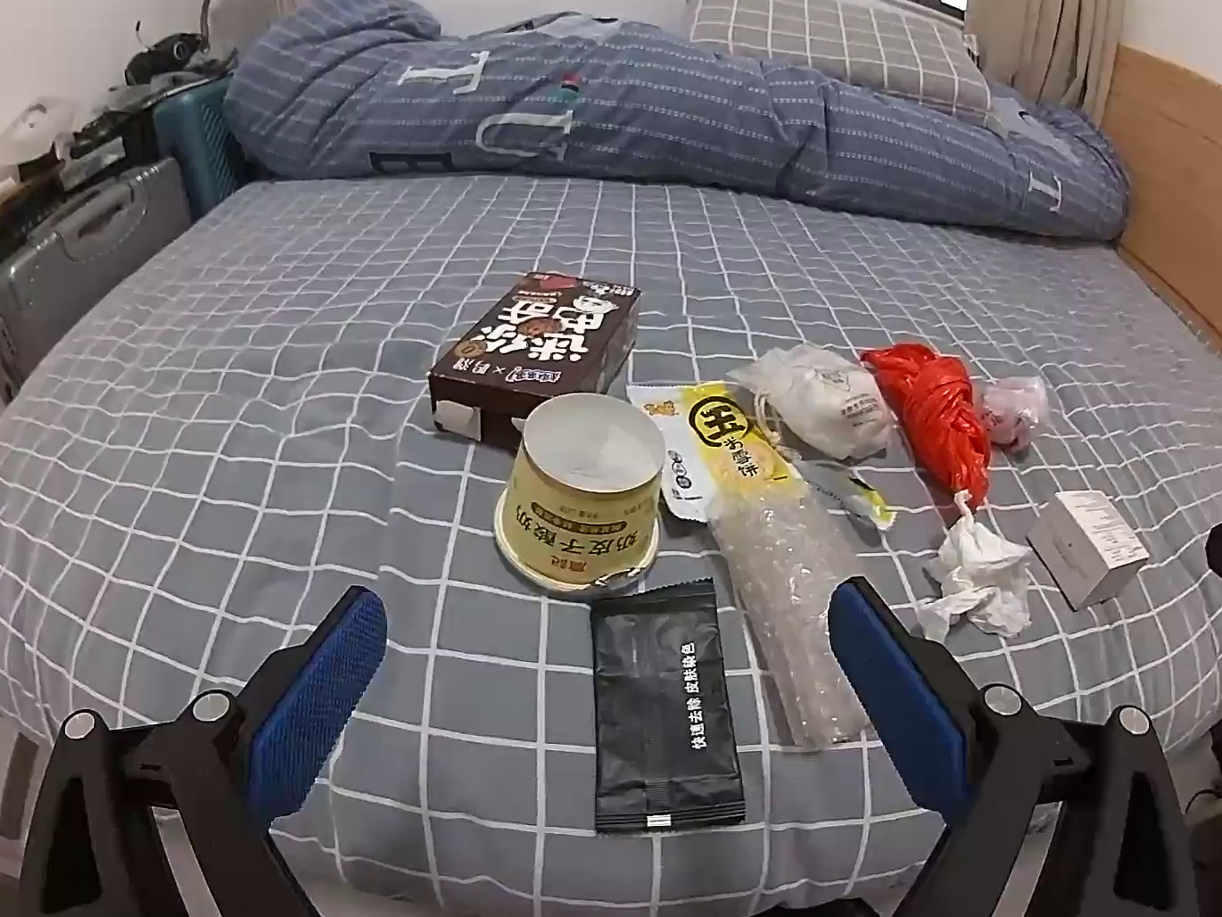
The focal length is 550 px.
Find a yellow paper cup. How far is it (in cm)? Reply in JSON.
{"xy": [584, 498], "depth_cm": 22.6}
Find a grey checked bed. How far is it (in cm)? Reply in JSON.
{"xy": [251, 408], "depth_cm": 34.9}
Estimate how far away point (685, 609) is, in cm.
25.2
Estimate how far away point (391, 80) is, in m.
0.725
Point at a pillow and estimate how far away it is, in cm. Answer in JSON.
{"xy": [831, 37], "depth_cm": 76.8}
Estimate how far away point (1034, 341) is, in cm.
49.2
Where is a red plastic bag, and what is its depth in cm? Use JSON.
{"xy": [942, 417], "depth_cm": 31.5}
